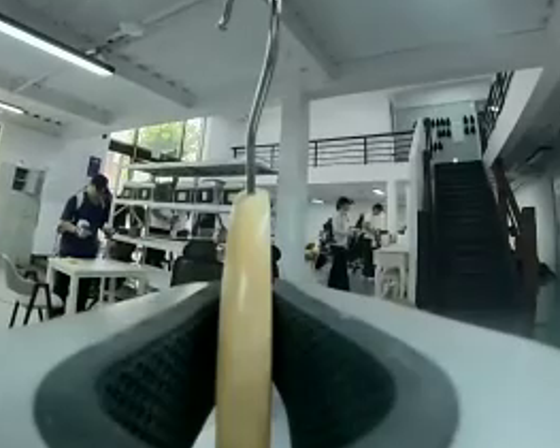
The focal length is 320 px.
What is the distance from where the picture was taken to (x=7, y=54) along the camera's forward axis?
248.9cm

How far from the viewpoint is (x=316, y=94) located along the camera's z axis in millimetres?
2983

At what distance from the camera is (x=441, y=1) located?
5.736ft

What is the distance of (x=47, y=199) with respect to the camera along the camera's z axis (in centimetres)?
507.3

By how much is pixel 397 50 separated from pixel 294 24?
40.30 inches

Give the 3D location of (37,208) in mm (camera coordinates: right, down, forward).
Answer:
(-4283, -48, 4913)

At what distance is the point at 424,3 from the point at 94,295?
4356 mm

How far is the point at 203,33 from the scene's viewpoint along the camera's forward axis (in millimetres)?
2280

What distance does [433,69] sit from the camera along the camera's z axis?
2.38 metres

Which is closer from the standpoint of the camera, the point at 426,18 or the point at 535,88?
the point at 426,18

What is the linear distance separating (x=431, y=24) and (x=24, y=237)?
6545 millimetres

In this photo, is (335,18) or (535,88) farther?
(535,88)

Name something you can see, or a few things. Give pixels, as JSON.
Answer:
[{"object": "metal hook", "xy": [271, 48]}]

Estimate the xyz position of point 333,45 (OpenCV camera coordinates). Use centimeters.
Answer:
(48.5, -148.4, 243.2)

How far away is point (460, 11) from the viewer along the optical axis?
184.4 cm

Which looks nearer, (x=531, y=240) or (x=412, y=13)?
(x=412, y=13)

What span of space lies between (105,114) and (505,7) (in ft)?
16.80

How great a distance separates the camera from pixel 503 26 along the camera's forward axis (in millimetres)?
1948
